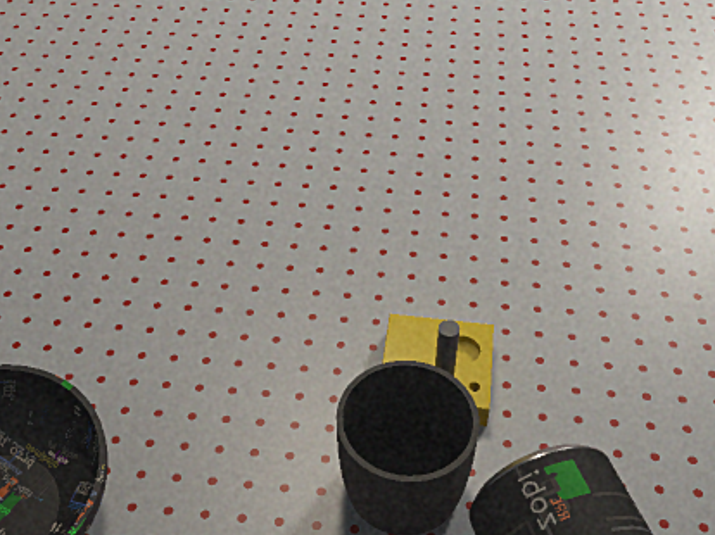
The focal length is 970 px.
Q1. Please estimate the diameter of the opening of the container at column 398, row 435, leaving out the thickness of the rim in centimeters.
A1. 6

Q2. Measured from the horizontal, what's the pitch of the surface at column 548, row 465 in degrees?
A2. 6

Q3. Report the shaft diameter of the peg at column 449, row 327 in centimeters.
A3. 1

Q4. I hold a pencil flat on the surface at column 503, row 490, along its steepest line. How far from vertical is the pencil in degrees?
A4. 46

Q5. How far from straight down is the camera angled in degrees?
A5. 42

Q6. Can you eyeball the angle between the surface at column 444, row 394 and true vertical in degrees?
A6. 1

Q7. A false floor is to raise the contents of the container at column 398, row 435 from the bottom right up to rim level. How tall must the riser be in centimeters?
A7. 6

